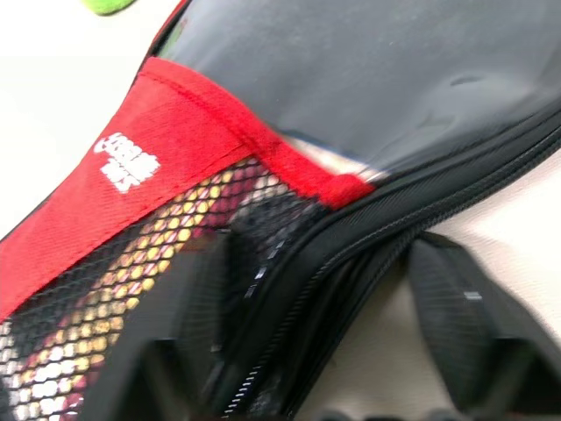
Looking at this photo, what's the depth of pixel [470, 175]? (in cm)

Maybe 8.4 cm.

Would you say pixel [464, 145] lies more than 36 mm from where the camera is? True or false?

True.

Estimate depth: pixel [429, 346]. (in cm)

About 8.0 cm from the camera.

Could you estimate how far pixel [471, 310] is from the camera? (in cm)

About 6.6 cm from the camera.

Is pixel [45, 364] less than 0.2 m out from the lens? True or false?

True.

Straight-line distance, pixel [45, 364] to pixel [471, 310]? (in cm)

I get 10.9 cm.

